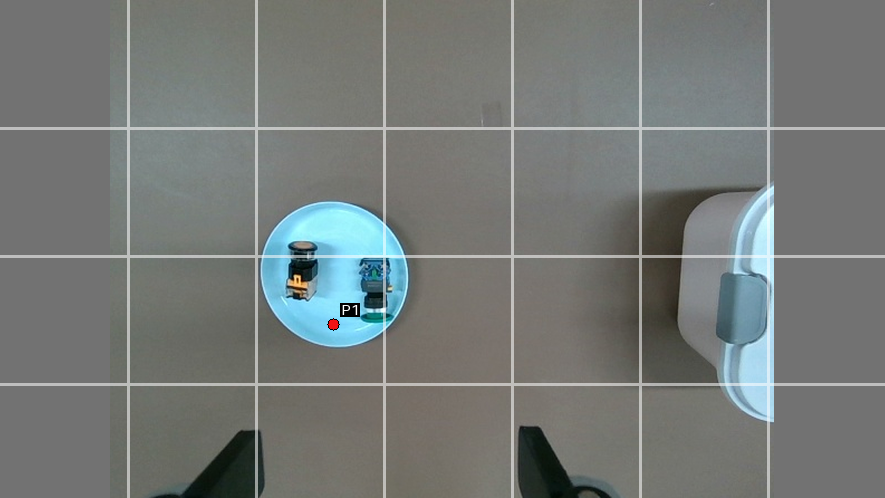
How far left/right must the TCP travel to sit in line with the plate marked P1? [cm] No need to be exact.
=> left: 10
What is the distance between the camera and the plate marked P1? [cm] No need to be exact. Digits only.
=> 57
